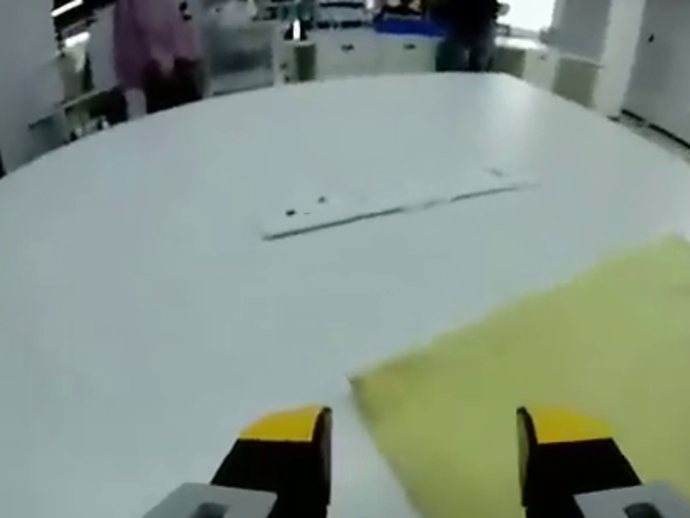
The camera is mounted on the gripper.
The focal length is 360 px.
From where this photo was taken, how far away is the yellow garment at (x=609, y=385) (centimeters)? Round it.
16

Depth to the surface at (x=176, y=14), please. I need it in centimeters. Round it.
113

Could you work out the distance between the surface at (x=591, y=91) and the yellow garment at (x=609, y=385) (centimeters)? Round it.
409

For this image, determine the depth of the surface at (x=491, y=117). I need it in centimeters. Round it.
54

